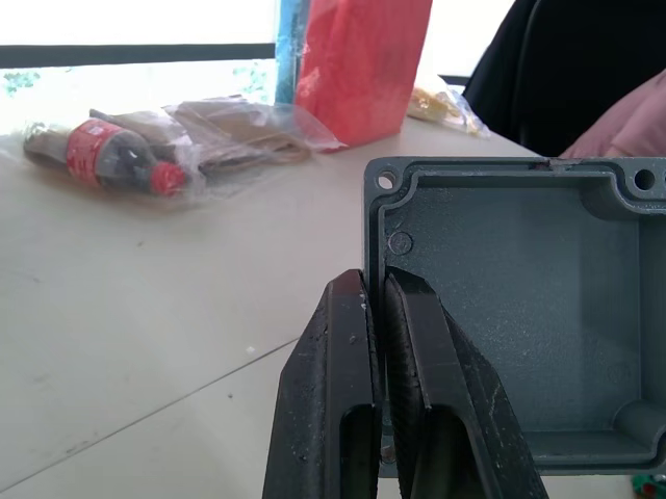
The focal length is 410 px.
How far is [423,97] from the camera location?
2.308 feet

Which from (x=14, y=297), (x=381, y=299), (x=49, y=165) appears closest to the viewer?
(x=381, y=299)

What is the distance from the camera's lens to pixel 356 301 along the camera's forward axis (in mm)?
78

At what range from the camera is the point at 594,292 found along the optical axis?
0.348ft

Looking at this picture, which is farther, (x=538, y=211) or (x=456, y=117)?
(x=456, y=117)

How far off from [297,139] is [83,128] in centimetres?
22.8

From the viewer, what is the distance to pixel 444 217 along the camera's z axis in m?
0.10

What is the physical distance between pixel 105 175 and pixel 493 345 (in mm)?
368

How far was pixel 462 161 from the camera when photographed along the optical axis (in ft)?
0.30

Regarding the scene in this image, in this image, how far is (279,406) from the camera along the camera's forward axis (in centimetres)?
6.1

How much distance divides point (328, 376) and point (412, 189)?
4.9 cm

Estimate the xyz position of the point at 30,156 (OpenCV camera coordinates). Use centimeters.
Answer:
(-28.6, -8.8, 38.0)

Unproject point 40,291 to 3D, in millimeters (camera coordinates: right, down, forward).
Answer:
(-202, 29, 278)

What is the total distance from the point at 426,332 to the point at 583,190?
6.7 centimetres

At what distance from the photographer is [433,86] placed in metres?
0.75

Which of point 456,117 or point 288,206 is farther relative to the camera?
point 456,117

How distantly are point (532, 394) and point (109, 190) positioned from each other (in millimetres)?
379

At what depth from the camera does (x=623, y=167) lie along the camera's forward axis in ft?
0.30

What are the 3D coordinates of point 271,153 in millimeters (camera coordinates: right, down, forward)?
(-73, -111, 472)

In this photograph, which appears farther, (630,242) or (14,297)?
(14,297)

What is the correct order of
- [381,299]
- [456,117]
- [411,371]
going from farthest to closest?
[456,117] → [381,299] → [411,371]

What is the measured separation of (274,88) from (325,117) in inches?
3.80

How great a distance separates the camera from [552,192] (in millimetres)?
106
